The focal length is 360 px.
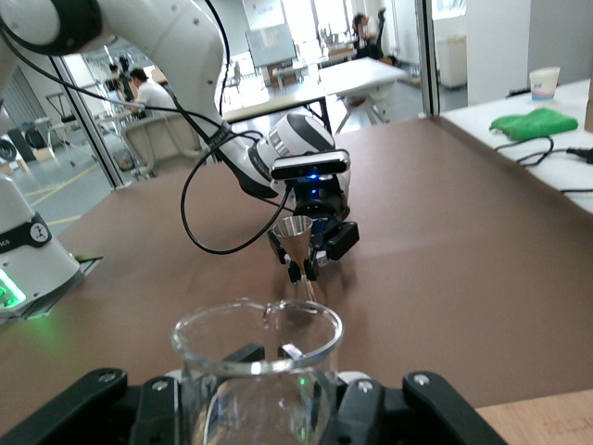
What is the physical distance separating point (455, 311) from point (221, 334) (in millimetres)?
382

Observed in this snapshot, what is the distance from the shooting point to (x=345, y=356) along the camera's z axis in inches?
5.42

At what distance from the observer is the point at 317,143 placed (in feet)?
1.85

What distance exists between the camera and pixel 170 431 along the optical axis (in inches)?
3.38

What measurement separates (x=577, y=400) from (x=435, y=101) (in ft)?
3.55

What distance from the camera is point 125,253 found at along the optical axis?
2.663 ft

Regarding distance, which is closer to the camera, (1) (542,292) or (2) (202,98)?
(1) (542,292)

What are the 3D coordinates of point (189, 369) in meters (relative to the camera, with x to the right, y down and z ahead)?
(-0.032, 0.043, 0.105)

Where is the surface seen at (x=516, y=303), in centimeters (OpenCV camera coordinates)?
(26.1, 9.5, 42.6)

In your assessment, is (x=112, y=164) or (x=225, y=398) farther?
(x=112, y=164)

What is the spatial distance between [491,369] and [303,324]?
0.31 m

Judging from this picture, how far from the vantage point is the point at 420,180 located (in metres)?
0.79

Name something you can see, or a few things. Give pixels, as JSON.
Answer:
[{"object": "beaker", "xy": [257, 367]}]

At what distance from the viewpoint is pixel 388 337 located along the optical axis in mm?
428

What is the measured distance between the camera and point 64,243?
95.6 cm

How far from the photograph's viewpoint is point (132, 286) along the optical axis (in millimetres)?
677

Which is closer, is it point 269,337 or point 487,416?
point 269,337

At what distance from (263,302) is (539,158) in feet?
2.13
